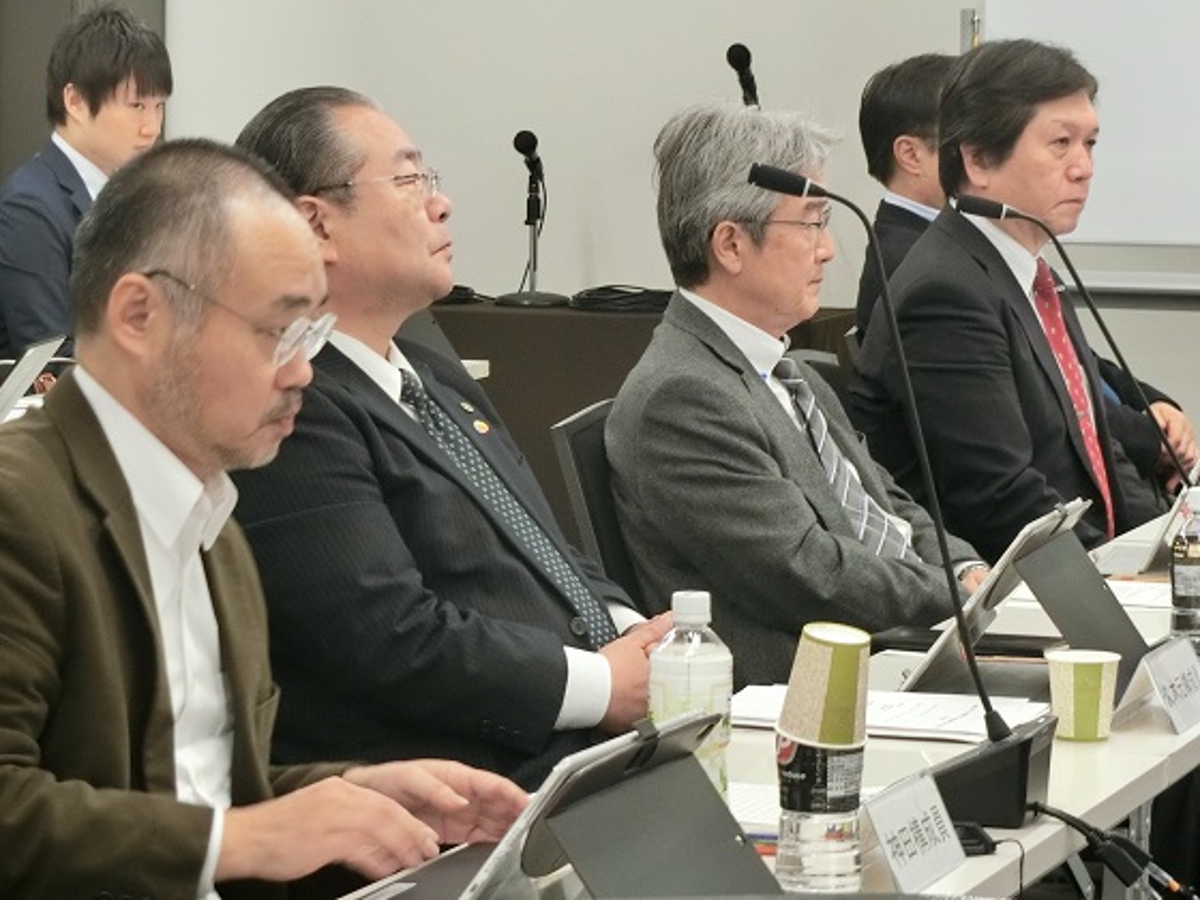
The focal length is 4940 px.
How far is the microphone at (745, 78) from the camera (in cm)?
961.6
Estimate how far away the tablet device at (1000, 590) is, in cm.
495.6
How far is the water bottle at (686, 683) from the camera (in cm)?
405.6
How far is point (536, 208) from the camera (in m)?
9.661
